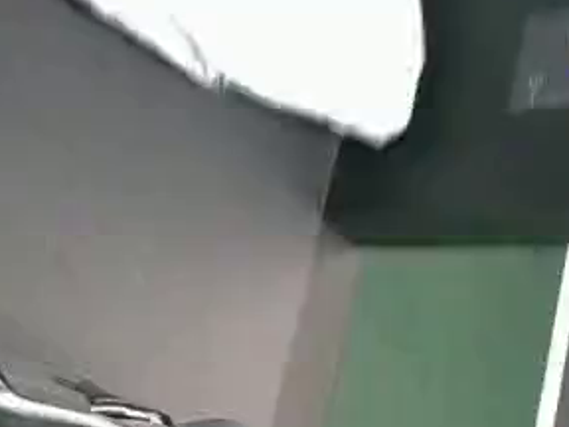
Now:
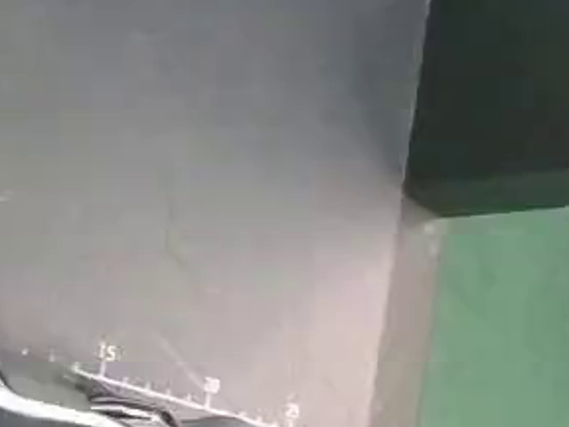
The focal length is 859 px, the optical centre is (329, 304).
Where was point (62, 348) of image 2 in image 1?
out of view
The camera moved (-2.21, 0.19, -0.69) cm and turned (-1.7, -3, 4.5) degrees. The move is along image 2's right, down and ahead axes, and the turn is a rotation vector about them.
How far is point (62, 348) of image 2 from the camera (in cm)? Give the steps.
Same point in image 1: out of view, so can't triangulate
Depth by eye ~ 29.0 cm
